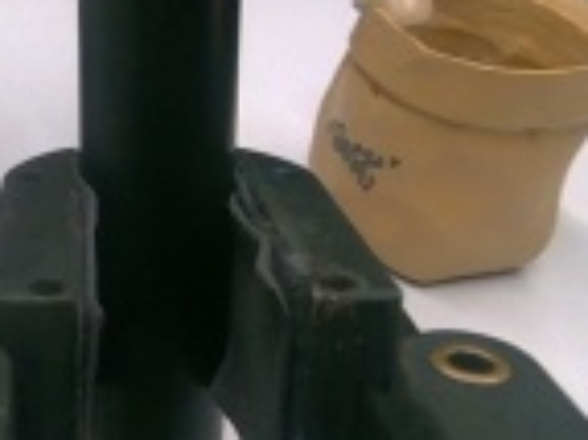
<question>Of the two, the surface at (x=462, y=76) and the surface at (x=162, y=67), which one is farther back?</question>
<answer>surface at (x=462, y=76)</answer>
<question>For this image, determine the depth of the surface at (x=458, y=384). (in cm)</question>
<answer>7.1</answer>
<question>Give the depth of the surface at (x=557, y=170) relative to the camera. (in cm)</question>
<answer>29.6</answer>
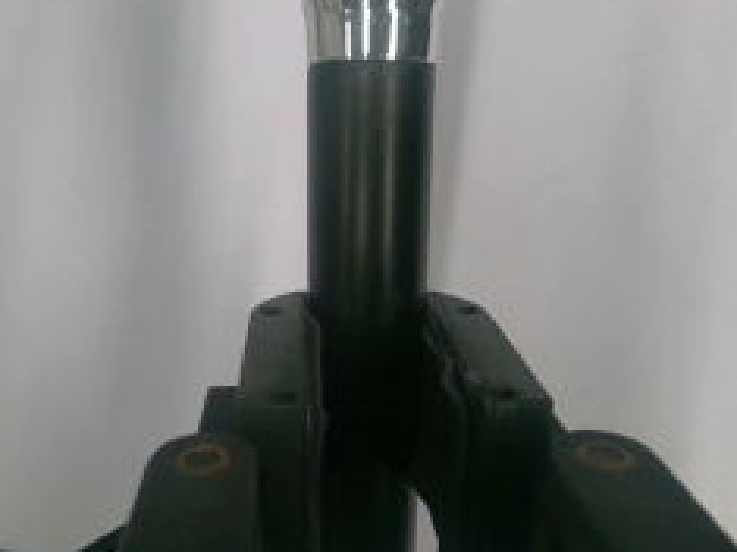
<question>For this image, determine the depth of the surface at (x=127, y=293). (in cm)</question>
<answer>15.5</answer>
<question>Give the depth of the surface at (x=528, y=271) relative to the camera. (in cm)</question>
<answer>17.2</answer>
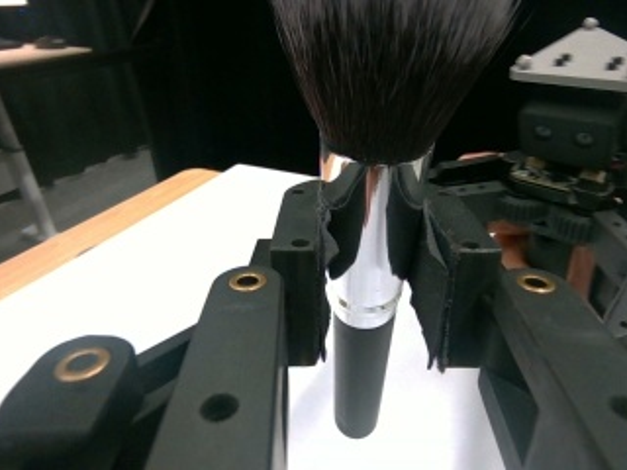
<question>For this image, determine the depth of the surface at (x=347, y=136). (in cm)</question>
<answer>8.3</answer>
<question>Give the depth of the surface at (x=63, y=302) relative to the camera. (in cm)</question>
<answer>38.8</answer>
